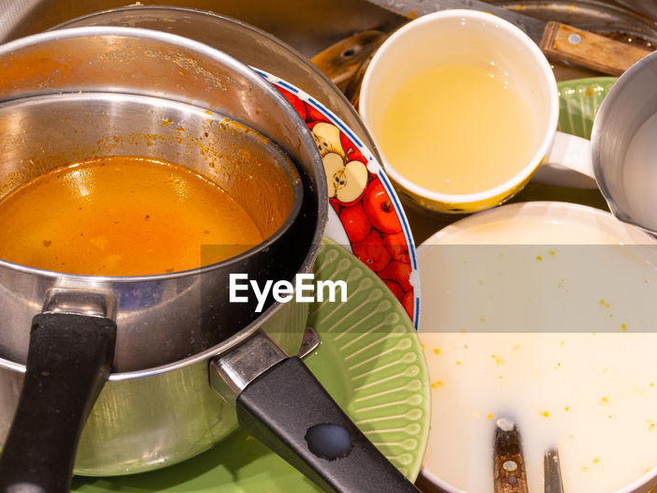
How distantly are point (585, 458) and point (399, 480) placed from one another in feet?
1.05

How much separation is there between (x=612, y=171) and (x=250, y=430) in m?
0.43

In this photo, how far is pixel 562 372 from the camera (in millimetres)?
739

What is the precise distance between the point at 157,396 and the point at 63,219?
17 centimetres

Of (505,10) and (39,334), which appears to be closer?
(39,334)

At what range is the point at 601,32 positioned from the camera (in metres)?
0.93

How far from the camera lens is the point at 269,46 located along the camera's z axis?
81 cm

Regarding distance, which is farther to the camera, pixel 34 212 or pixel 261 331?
pixel 34 212

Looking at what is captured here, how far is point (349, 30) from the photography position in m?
0.97

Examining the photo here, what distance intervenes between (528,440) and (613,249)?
19 centimetres

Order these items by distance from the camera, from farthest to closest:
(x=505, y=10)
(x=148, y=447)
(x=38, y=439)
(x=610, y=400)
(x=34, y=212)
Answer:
(x=505, y=10) → (x=610, y=400) → (x=34, y=212) → (x=148, y=447) → (x=38, y=439)

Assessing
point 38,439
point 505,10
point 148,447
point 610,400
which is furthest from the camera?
point 505,10

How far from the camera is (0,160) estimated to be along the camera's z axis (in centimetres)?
59

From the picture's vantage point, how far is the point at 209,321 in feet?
1.61

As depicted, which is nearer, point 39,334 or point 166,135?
point 39,334

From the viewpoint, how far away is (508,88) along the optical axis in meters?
0.82

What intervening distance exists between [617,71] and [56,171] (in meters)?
0.52

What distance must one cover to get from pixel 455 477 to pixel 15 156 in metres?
0.38

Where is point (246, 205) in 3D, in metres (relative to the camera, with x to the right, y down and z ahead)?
(-0.05, -0.03, 0.60)

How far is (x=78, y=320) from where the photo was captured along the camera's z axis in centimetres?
44

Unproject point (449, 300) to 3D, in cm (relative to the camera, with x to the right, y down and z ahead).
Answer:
(10, 4, 77)

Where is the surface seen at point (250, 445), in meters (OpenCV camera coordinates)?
(-0.05, 0.13, 0.59)

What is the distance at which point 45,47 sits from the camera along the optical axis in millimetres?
558
